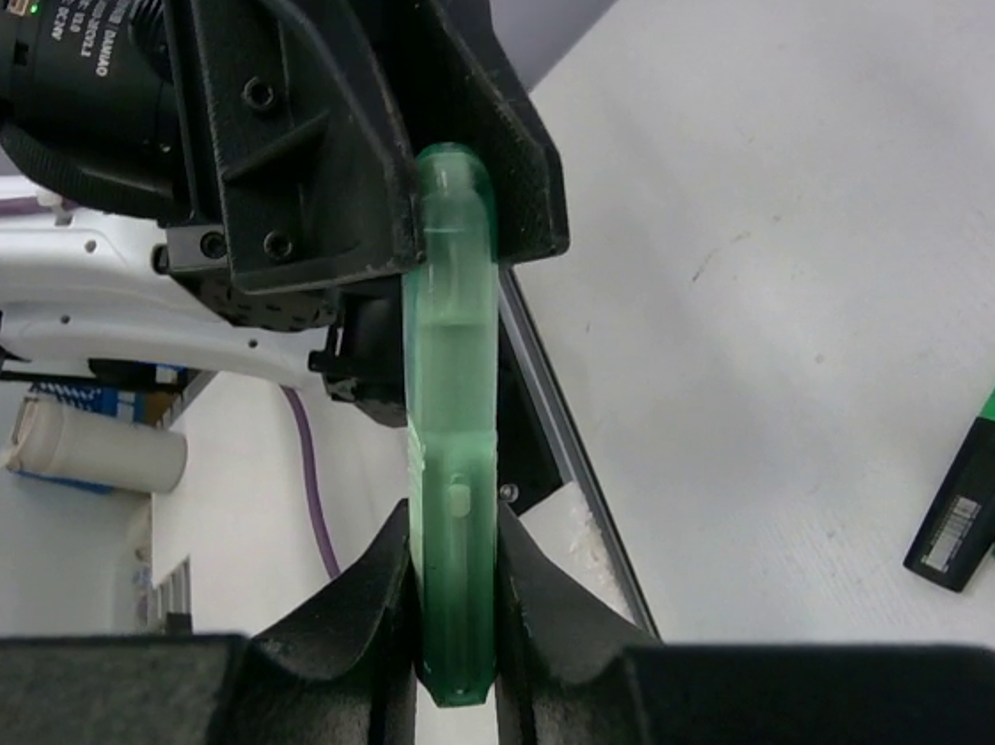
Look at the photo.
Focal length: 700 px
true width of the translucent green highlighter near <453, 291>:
13 mm
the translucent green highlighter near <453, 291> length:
83 mm
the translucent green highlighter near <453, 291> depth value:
98 mm
